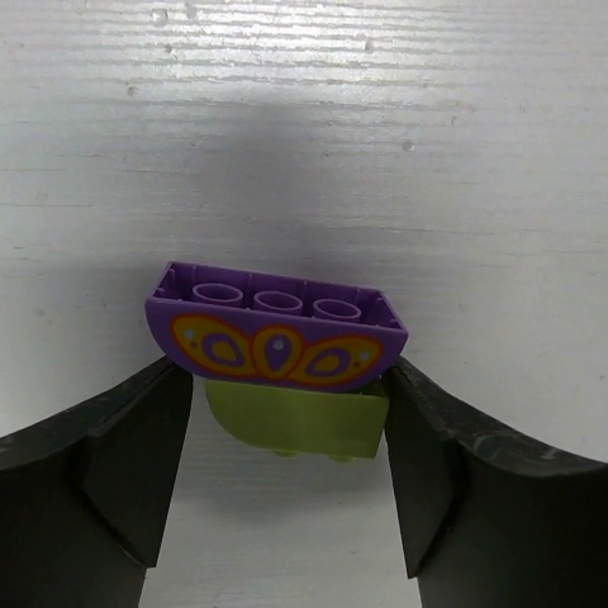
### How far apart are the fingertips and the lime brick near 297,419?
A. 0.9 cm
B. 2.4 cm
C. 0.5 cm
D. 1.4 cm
B

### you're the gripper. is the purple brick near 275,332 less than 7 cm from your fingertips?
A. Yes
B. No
A

